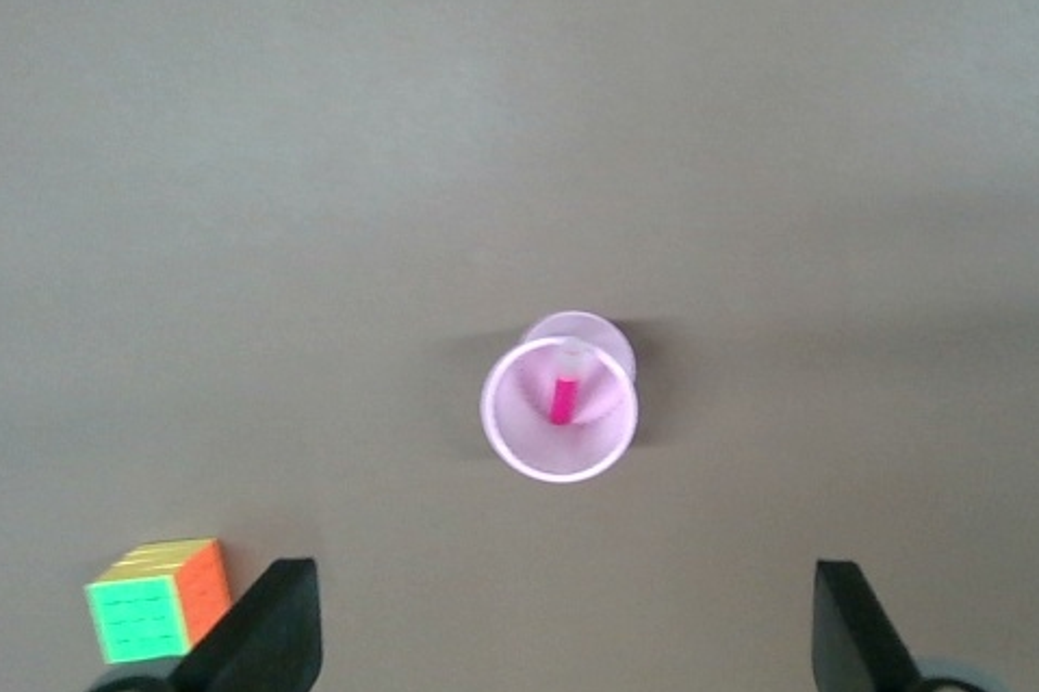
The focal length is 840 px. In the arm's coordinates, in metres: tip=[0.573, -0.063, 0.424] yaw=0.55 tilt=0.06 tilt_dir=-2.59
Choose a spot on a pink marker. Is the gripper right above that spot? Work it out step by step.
Pink marker: pixel (565, 395)
Spot straight below the gripper: (646, 330)
Error right in the picture ≈ -0.055 m
Error up in the picture ≈ -0.042 m
Picture right, in the arm's axes = (cos(yaw), sin(yaw)) = (cos(0.55), sin(0.55)) = (0.853, 0.523)
Picture up, in the arm's axes = (-sin(yaw), cos(yaw)) = (-0.523, 0.853)
Move = error right × picture right + error up × picture up = -0.055 × (0.853, 0.523) + (-0.042) × (-0.523, 0.853) = (-0.025, -0.065) m
Target = tip + move = (0.573, -0.063) + (-0.025, -0.065) = (0.548, -0.128) m
Length of the move = √((-0.025)² + (-0.065)²) = 0.070 m
Lined up (within 0.02 m)? 0.070 ≥ 0.02, so no
